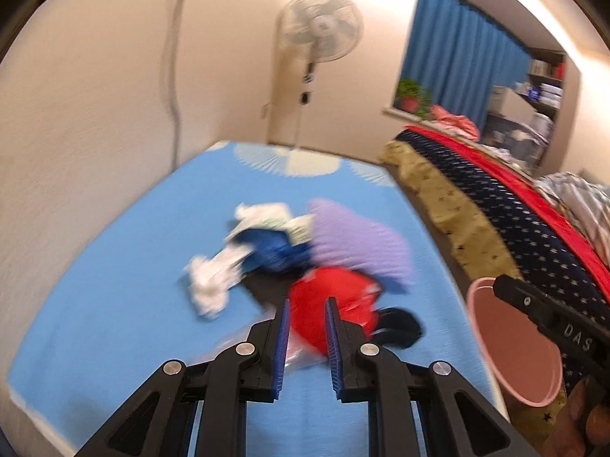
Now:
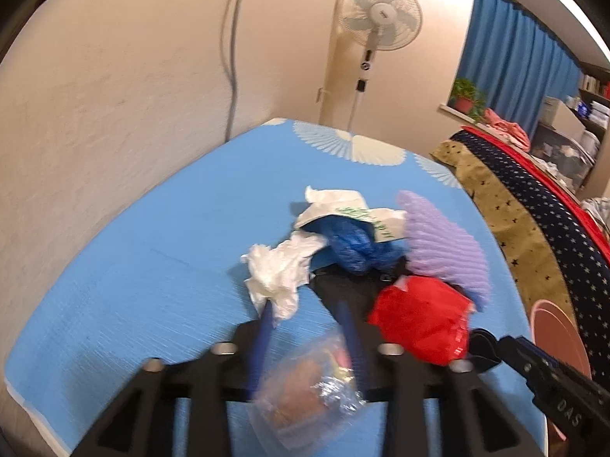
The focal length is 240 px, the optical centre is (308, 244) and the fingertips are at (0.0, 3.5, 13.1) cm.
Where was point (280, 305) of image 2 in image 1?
[214, 303]
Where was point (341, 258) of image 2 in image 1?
[266, 261]
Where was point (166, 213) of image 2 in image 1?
[125, 240]
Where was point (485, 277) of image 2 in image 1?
[403, 263]
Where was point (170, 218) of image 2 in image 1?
[129, 244]
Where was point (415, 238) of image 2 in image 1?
[319, 237]
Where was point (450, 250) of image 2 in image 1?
[357, 244]
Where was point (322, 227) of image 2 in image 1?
[249, 238]
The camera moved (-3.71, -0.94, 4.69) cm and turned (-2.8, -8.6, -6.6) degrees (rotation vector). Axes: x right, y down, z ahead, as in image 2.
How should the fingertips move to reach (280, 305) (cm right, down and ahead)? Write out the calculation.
Same point in image 1: (214, 303)
Lens distortion: too large to triangulate
Depth by eye ≈ 15.1 cm
Right of the camera ≈ -1.8 cm
Down from the camera ≈ 4.0 cm
Offset = (right, down, depth) − fingertips = (-1.8, 4.0, 15.1) − (0.0, 3.5, 13.1) = (-1.8, 0.5, 2.0) cm
Between the fingers? no
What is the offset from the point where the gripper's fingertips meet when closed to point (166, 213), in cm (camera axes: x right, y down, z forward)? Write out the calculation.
Same point in image 1: (125, 240)
Lens distortion: too large to triangulate
Depth by eye ≈ 21.6 cm
Right of the camera ≈ -14.7 cm
Down from the camera ≈ -3.2 cm
Offset = (right, down, depth) − fingertips = (-14.7, -3.2, 21.6) − (0.0, 3.5, 13.1) = (-14.7, -6.7, 8.5) cm
Between the fingers? no
